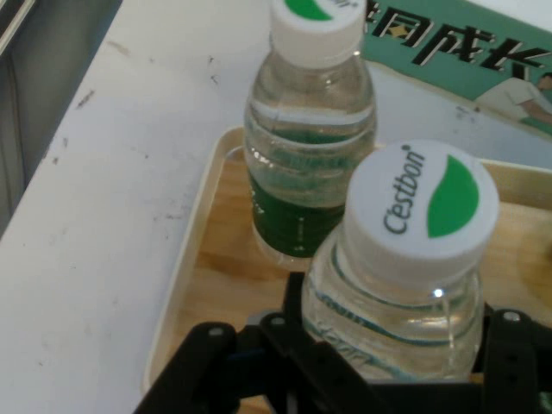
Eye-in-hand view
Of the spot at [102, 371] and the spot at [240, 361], the spot at [240, 361] is higher.
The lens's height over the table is 31.6 cm.
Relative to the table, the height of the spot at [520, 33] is 7.3 cm.
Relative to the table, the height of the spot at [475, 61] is 3.9 cm.
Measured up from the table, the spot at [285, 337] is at 18.7 cm.
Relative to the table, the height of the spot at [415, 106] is 0.0 cm.
